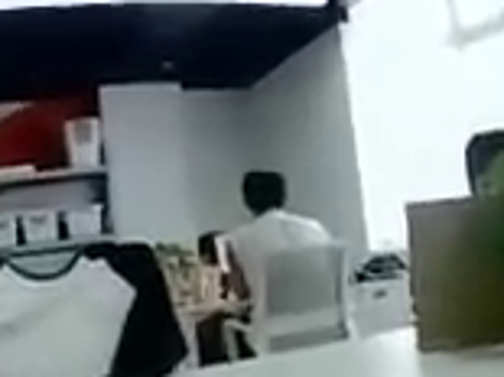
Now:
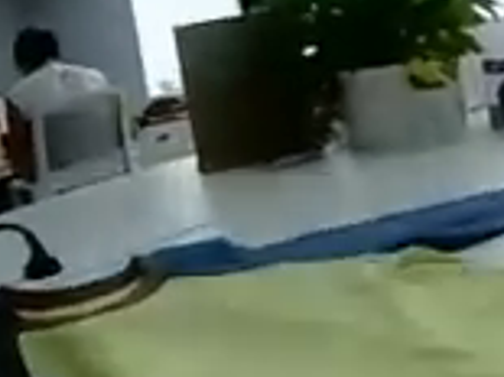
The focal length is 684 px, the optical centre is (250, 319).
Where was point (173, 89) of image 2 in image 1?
[395, 249]
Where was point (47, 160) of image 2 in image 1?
[265, 307]
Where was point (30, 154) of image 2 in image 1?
[249, 297]
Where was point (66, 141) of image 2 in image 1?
[286, 291]
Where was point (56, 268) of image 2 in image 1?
out of view
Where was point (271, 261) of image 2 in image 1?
out of view
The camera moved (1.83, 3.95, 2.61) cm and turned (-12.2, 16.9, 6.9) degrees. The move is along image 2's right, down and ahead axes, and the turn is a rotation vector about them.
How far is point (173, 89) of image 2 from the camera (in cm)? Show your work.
In image 1: (395, 249)
Lens distortion: too large to triangulate
Depth: about 419.4 cm
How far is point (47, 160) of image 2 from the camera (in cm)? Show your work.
In image 1: (265, 307)
Lens distortion: too large to triangulate
Depth: about 268.7 cm
